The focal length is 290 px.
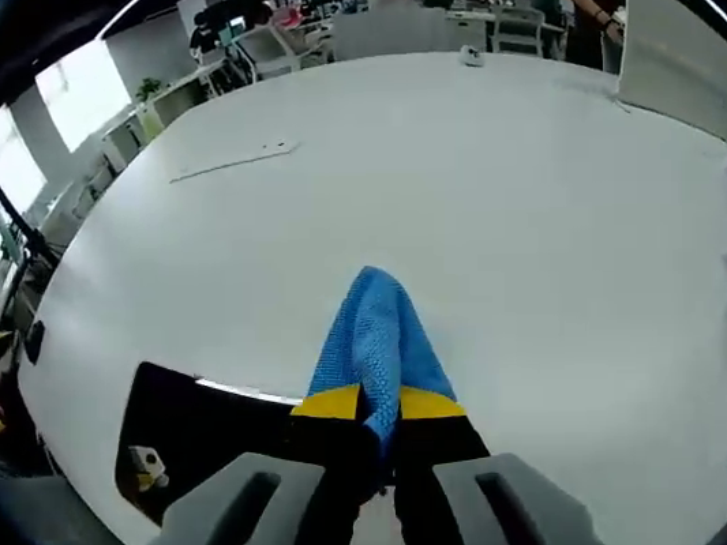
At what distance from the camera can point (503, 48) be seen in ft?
5.431

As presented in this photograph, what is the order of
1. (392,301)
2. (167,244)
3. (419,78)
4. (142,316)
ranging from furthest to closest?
(419,78) > (167,244) > (142,316) > (392,301)

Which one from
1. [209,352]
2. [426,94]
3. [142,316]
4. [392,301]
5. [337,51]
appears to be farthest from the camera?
[337,51]

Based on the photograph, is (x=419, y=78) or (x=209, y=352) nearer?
(x=209, y=352)

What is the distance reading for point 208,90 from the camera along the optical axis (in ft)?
9.685

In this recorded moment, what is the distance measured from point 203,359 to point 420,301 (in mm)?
195

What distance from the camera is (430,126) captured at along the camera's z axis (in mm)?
378

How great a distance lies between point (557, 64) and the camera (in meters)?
0.573

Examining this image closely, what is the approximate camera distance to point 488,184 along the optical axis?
0.283m

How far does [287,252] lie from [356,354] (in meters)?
0.198

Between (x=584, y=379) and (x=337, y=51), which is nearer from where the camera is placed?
(x=584, y=379)

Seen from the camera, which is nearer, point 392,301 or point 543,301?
point 392,301

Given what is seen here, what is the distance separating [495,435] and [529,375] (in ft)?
0.157

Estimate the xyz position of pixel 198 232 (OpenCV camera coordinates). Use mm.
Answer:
(-218, -51, 332)

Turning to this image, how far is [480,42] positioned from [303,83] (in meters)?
2.070

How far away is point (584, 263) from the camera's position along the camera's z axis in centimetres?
20.3

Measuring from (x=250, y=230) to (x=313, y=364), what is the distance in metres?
0.182

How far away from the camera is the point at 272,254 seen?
11.01 inches

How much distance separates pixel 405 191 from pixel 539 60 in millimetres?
834

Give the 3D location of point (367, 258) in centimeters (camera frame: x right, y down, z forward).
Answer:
(0.4, -1.3, 25.3)

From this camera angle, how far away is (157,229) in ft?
1.202

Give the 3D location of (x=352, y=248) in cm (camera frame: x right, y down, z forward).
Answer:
(-1.0, -2.2, 26.3)

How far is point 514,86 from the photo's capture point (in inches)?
17.81
